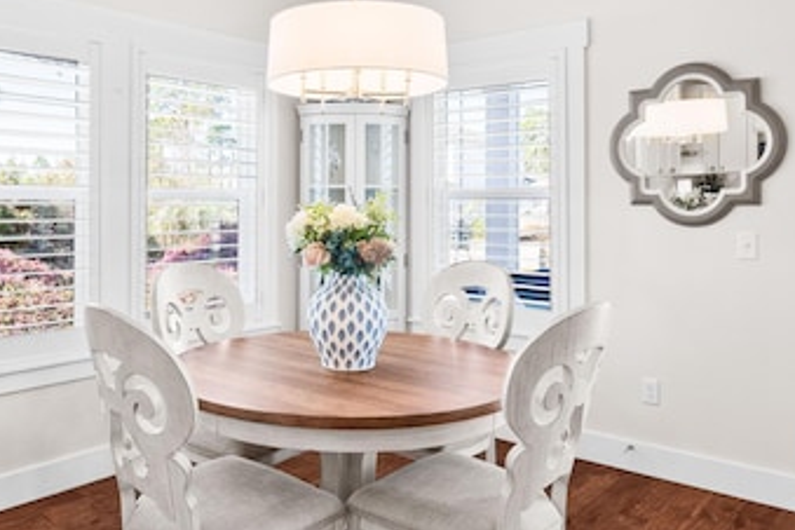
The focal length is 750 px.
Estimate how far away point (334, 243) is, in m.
2.354
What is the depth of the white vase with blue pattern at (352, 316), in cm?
238.1
